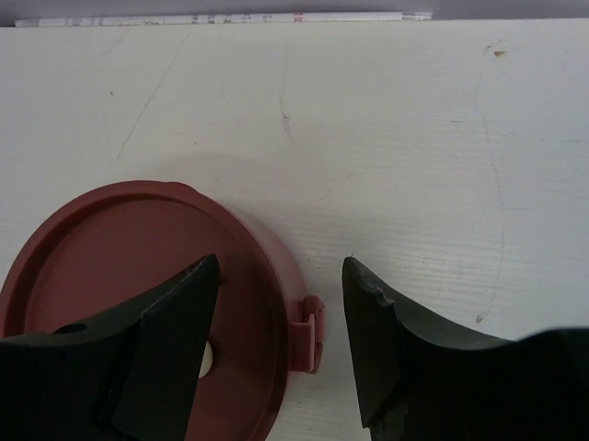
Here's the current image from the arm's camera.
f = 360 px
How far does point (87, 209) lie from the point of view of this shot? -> Approximately 17.1cm
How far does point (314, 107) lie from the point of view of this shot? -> Approximately 22.8cm
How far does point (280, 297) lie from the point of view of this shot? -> Approximately 15.0cm
